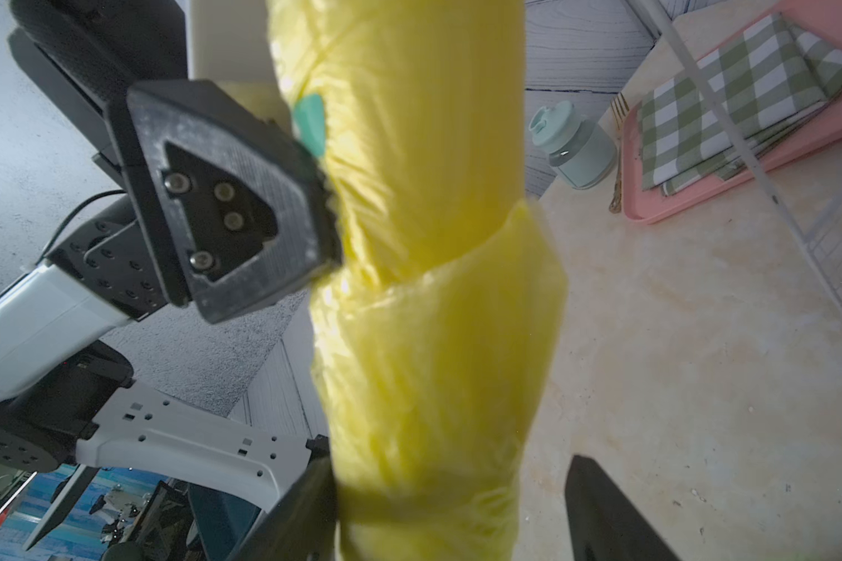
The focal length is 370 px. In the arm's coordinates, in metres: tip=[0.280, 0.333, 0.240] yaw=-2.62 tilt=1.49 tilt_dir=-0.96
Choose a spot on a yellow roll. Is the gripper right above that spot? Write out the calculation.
Yellow roll: at (397, 8)
Where the gripper would land: below the image
Offset right in the image: about 0.063 m
Offset up in the image: about 0.009 m
Image right, in the arm's axes = (cos(yaw), sin(yaw)) = (cos(-2.62), sin(-2.62)) = (-0.867, -0.498)
Image up, in the arm's axes = (-sin(yaw), cos(yaw)) = (0.498, -0.867)
Move = offset right * image right + offset up * image up = 0.063 * (-0.867, -0.498) + 0.009 * (0.498, -0.867) = (-0.050, -0.039) m
Goal = tip + move = (0.280, 0.333) + (-0.050, -0.039) = (0.230, 0.294) m
Distance to move = sqrt((-0.050)^2 + (-0.039)^2) = 0.063 m
Lined up (within 0.02 m)? 0.063 >= 0.02, so no
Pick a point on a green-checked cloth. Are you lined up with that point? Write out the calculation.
Green-checked cloth: at (779, 73)
Where the gripper would land: below the image
Offset right in the image: about 0.218 m
Offset up in the image: about 0.320 m
Image right, in the arm's axes = (cos(yaw), sin(yaw)) = (cos(-2.62), sin(-2.62)) = (-0.867, -0.498)
Image up, in the arm's axes = (-sin(yaw), cos(yaw)) = (0.498, -0.867)
Move = offset right * image right + offset up * image up = 0.218 * (-0.867, -0.498) + 0.320 * (0.498, -0.867) = (-0.030, -0.386) m
Goal = tip + move = (0.280, 0.333) + (-0.030, -0.386) = (0.250, -0.053) m
Distance to move = sqrt((-0.030)^2 + (-0.386)^2) = 0.387 m
Lined up (within 0.02 m)? 0.387 >= 0.02, so no
